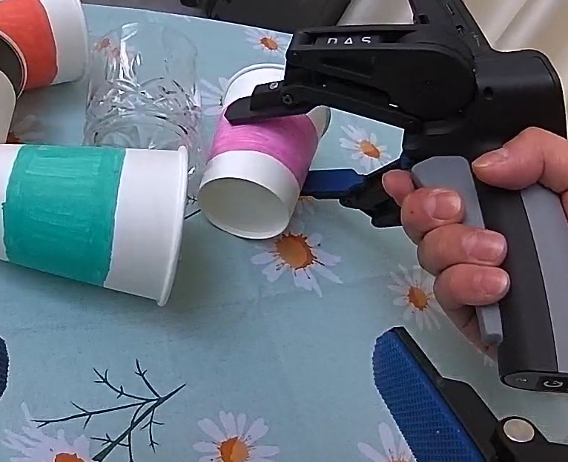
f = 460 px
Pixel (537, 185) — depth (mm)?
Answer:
173 mm.
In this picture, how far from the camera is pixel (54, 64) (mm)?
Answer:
240 mm.
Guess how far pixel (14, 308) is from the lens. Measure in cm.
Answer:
18.6 cm.
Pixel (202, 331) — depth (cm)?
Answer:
23.2 cm.
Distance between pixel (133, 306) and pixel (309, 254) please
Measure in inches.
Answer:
4.9 in.
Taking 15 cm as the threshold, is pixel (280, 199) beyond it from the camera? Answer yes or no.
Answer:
Yes.
